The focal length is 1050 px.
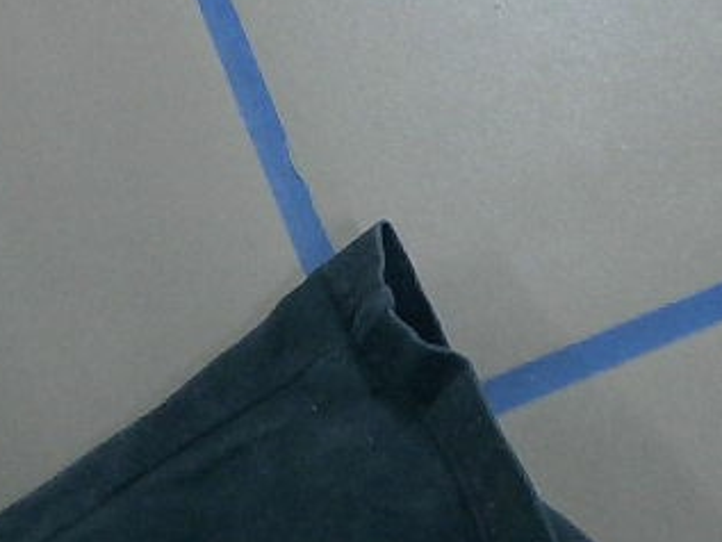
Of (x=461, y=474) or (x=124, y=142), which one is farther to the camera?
(x=124, y=142)

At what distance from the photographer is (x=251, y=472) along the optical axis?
0.287m

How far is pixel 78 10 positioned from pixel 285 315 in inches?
4.73

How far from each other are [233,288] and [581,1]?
0.133 m

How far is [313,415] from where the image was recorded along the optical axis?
288mm

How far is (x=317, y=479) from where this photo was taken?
28.5cm

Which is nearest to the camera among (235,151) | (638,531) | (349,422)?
(638,531)

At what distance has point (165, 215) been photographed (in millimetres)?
305

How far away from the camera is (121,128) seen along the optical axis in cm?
31.4

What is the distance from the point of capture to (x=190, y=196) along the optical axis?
0.306 m

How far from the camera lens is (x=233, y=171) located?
30.7 centimetres

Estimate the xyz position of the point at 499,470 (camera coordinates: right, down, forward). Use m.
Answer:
(0.036, 0.052, 0.277)

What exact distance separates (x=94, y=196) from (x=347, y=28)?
8.9 centimetres

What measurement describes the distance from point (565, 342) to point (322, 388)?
66 millimetres

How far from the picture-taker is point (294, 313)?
28.6 centimetres

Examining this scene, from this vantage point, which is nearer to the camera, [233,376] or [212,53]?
[233,376]

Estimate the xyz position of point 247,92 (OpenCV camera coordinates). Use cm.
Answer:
(-3.4, -5.3, 31.5)

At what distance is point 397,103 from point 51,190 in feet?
0.335

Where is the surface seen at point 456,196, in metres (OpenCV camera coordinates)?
(0.027, -0.021, 0.298)

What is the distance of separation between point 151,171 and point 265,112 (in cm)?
3.7

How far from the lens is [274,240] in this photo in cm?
30.1

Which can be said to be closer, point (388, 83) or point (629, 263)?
point (629, 263)

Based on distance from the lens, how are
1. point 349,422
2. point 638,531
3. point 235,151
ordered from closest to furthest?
point 638,531, point 349,422, point 235,151
